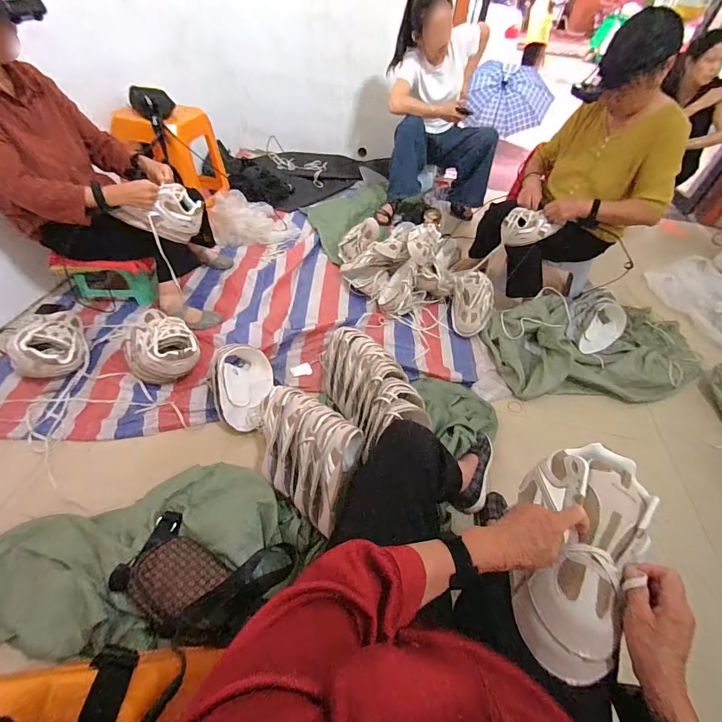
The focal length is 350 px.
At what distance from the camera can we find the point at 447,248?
6.041 feet

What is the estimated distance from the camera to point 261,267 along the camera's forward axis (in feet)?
5.507

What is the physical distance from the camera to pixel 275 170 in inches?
97.53

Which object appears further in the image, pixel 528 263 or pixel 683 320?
pixel 683 320

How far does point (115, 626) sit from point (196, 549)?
181mm

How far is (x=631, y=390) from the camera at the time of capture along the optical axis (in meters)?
1.283

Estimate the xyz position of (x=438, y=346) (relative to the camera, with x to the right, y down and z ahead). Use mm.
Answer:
(316, -59, 1436)

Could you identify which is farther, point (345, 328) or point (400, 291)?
point (400, 291)

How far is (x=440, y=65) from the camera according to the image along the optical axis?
187.3 centimetres

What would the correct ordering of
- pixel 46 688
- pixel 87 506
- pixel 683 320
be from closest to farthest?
pixel 46 688, pixel 87 506, pixel 683 320

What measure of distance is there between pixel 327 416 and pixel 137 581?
516 mm

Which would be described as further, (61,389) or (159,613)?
(61,389)

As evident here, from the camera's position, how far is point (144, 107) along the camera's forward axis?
5.244ft

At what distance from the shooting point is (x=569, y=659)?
0.407m

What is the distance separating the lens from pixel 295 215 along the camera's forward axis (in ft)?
6.881

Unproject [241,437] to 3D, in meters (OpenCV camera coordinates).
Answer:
(-0.369, 0.236, 1.095)

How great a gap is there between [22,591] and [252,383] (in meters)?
0.694

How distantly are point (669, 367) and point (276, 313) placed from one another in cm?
158.3

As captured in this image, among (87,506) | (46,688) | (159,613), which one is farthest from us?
(87,506)

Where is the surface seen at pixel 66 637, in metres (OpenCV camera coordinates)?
(-0.574, 0.538, 0.689)

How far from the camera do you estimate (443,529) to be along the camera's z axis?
2.907 ft

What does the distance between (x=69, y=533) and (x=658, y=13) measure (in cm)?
208.2

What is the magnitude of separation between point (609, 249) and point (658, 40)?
641 millimetres
